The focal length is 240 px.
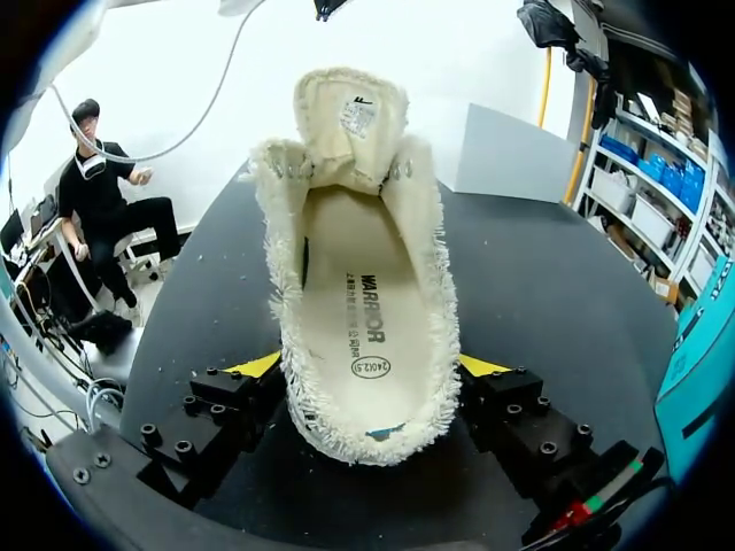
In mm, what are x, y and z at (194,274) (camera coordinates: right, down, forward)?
(-150, 3, 173)

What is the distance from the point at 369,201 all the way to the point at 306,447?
0.508 ft

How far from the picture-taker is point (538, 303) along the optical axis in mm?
168

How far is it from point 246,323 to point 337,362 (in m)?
0.076

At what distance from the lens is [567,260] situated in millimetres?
225

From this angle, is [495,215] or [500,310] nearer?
[500,310]

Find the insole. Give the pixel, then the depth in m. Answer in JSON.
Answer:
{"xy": [362, 309], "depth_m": 0.124}

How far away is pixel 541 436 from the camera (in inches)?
1.65

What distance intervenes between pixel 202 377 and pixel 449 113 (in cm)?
40.7

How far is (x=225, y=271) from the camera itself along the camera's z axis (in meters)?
0.179

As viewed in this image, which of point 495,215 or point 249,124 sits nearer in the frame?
point 495,215

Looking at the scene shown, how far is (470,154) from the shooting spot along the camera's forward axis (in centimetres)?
30.2

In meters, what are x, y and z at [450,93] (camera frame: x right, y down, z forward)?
(0.547, -1.169, 1.205)

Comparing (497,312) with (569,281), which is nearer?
(497,312)

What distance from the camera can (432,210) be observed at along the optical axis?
103 mm

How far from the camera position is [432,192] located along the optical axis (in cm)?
10.5

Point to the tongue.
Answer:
(351,115)

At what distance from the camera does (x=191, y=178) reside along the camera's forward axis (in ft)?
4.191

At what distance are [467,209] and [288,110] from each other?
1377 millimetres
